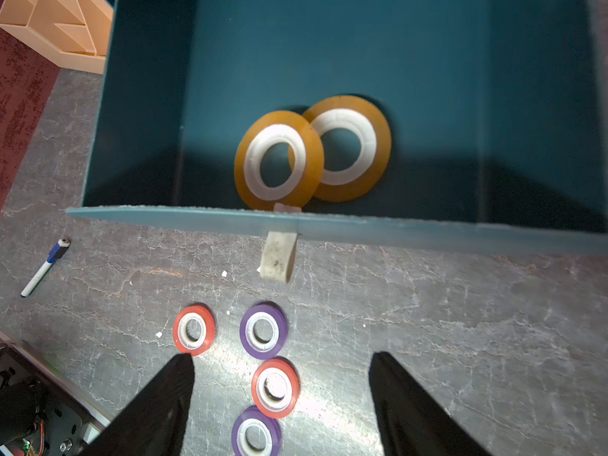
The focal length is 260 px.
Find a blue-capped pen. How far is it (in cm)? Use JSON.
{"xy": [63, 244], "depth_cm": 39.5}
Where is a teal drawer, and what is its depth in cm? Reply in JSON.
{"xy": [478, 75], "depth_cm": 12.8}
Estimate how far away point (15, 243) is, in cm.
44.0
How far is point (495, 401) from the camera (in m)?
0.227
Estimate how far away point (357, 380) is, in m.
0.260
